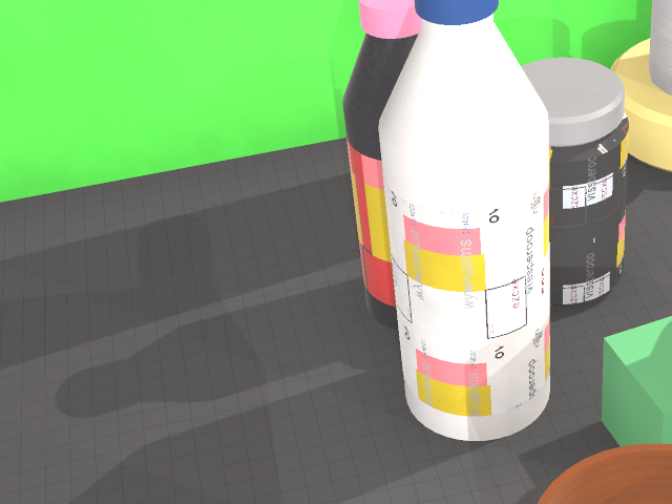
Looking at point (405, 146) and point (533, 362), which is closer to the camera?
point (405, 146)

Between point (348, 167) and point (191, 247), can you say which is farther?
point (348, 167)

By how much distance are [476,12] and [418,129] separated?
0.048 metres

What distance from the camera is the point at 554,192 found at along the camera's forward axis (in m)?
0.566

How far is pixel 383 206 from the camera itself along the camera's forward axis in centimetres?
56.7

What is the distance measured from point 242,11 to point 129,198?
124 millimetres

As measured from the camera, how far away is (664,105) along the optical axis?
0.678 metres

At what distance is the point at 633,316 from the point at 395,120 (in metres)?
0.190

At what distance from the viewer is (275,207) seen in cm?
70.2

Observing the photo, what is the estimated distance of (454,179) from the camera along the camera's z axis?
1.530ft

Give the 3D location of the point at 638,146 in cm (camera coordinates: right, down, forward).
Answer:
(16.4, -5.7, 69.0)

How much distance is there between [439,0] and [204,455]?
0.758ft

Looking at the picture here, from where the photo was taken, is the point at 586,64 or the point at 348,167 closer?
the point at 586,64

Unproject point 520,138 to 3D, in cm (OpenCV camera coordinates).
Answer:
(6.7, -4.2, 46.6)

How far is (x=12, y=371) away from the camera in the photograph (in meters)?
0.618

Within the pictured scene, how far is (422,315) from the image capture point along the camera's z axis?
517 millimetres

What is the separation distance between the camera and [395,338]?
1.991 ft
